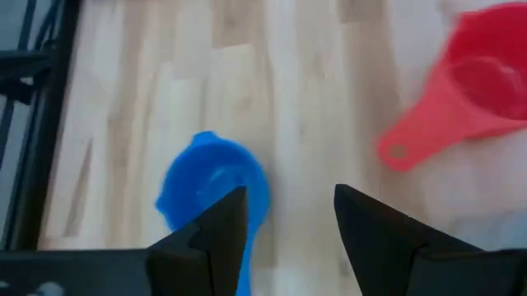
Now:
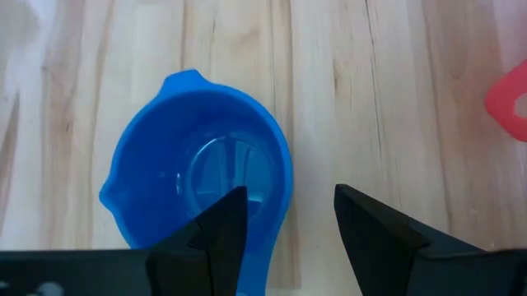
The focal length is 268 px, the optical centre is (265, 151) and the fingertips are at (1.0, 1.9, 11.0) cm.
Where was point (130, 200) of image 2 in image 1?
[173, 208]
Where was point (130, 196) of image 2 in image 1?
[174, 206]
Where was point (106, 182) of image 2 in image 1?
[159, 198]
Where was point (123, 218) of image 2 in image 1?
[170, 221]
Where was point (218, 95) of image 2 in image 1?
[225, 145]
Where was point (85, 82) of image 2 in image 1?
[136, 133]
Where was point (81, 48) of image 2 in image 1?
[134, 109]
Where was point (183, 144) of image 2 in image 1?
[204, 176]
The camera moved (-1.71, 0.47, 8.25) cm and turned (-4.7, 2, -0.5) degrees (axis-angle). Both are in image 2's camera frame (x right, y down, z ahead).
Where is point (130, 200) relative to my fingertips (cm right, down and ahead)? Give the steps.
In image 1: (173, 208)
Lens distortion: small
With the camera's turn undone = (173, 208) rotated by (4.7, -2, 0.5) degrees = (163, 185)
Parallax in x = 163 − 130 = 33 px
Pixels from centre = 163 − 265 = -102 px
Depth = (focal length × move right − pixels from centre × move ahead) / parallax = (268 × (-1.71) − (-102) × 8.25) / 33 = (-458.28 − (-841.5)) / 33 = 383.22 / 33 = 11.6 cm
Right of the camera = (x − centre x) × depth / focal length = (130 − 265) × 11.6 / 268 = -5.8 cm
Down from the camera = (y − centre y) × depth / focal length = (200 − 151) × 11.6 / 268 = 2.1 cm
Offset = (right, down, depth) − fingertips = (-5.8, 2.1, 11.6) − (1.0, 1.9, 11.0) = (-6.8, 0.2, 0.6) cm
Would closing now pinch that exact spot? no
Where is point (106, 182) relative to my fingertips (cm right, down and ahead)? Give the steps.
In image 1: (159, 198)
Lens distortion: small
With the camera's turn undone = (159, 198) rotated by (4.7, -2, 0.5) degrees = (149, 175)
Parallax in x = 149 − 106 = 43 px
Pixels from centre = 149 − 265 = -116 px
Depth = (focal length × move right − pixels from centre × move ahead) / parallax = (268 × (-1.71) − (-116) × 8.25) / 43 = (-458.28 − (-957)) / 43 = 498.72 / 43 = 11.6 cm
Right of the camera = (x − centre x) × depth / focal length = (106 − 265) × 11.6 / 268 = -6.9 cm
Down from the camera = (y − centre y) × depth / focal length = (182 − 151) × 11.6 / 268 = 1.3 cm
Offset = (right, down, depth) − fingertips = (-6.9, 1.3, 11.6) − (1.0, 1.9, 11.0) = (-7.9, -0.6, 0.6) cm
Would closing now pinch that exact spot? no
